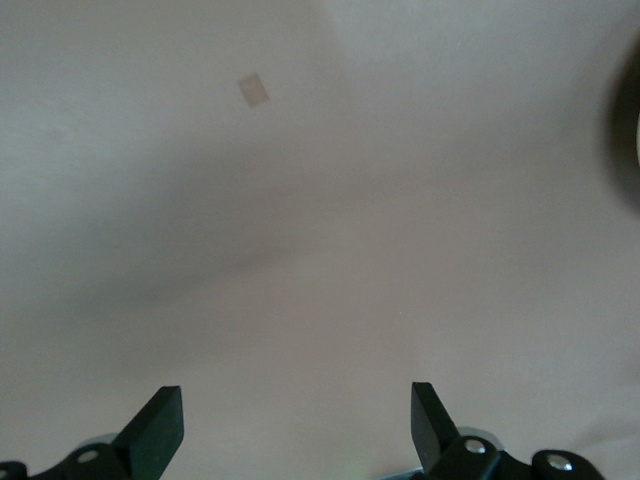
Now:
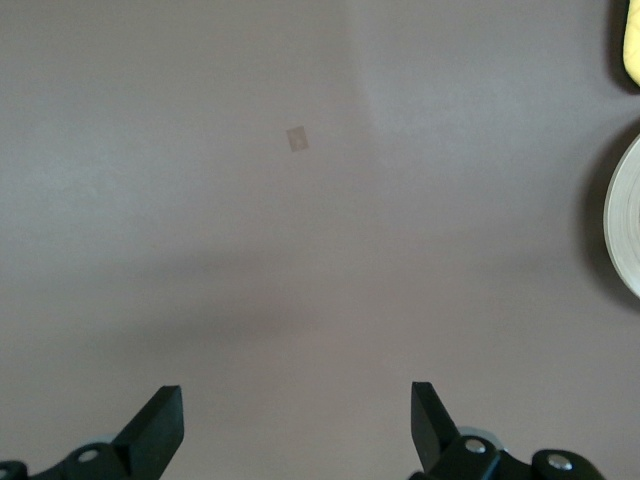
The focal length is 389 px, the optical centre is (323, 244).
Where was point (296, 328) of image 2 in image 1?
[296, 303]
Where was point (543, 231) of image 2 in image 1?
[562, 153]
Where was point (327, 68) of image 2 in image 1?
out of view
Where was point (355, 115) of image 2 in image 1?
[320, 46]
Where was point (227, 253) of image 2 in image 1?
[202, 240]
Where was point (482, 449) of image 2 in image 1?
on the gripper
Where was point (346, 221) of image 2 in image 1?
[331, 181]
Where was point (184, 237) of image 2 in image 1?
[148, 231]
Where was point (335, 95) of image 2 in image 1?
[289, 23]
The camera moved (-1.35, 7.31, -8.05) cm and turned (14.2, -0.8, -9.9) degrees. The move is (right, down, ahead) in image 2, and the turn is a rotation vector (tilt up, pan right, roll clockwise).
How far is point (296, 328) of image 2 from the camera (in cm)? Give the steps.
In image 1: (296, 303)
Lens distortion: small
Corrected for the turn = (296, 303) rotated by (-14.2, 0.8, 9.9) degrees = (281, 401)
Disparity in y = 401 - 328 = 73 px
Pixels from centre = 401 - 244 = 157 px
Depth = (focal length * move down - pixels from centre * move ahead) / disparity = (389 * 7.31 - 157 * (-8.05)) / 73 = (2843.59 - (-1263.85)) / 73 = 4107.44 / 73 = 56.3 cm
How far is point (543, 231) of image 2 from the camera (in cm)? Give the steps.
In image 1: (562, 153)
Lens distortion: small
Corrected for the turn = (562, 153) rotated by (-14.2, 0.8, 9.9) degrees = (570, 293)
Disparity in y = 293 - 231 = 62 px
Pixels from centre = 293 - 244 = 49 px
Depth = (focal length * move down - pixels from centre * move ahead) / disparity = (389 * 7.31 - 49 * (-8.05)) / 62 = (2843.59 - (-394.45)) / 62 = 3238.04 / 62 = 52.2 cm
